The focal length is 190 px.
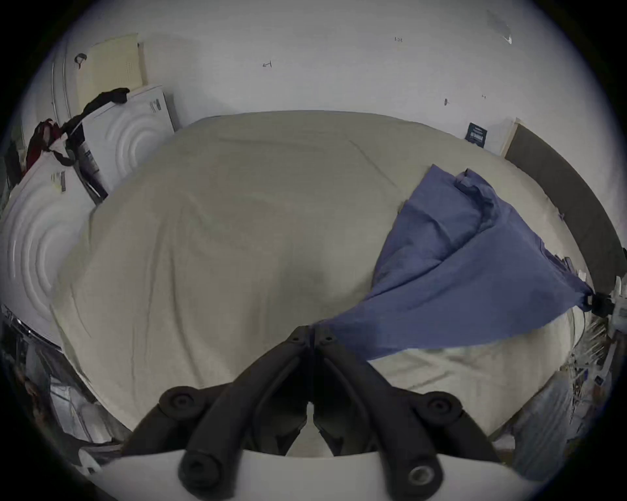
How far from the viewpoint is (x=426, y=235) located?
222mm

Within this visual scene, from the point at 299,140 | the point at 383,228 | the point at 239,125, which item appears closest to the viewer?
the point at 383,228

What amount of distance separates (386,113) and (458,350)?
1.095m

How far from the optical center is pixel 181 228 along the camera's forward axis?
0.800 ft

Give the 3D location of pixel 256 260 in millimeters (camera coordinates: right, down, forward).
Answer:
(-67, 10, 212)

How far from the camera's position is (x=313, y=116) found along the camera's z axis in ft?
2.023

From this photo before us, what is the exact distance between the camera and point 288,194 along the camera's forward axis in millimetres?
281

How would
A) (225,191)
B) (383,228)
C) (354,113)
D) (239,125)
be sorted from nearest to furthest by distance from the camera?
(383,228) → (225,191) → (239,125) → (354,113)

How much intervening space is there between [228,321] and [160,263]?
148mm

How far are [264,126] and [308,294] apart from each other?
0.591 metres

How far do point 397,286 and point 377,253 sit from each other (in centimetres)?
5.2

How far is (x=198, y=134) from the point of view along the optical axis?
0.545 m

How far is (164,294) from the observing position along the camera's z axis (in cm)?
18.1

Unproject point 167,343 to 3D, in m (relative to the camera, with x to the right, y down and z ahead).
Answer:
(-0.163, 0.103, 0.147)

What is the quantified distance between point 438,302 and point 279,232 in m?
0.208

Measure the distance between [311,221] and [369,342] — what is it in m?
0.166

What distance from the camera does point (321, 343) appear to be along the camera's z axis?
89 millimetres

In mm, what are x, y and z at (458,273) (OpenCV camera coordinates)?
(180, 27, 185)

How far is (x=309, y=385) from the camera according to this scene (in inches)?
3.38

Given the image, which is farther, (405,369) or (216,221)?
(216,221)

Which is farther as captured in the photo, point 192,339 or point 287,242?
point 287,242

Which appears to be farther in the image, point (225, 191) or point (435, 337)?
point (225, 191)

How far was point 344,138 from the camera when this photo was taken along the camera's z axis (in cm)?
43.8
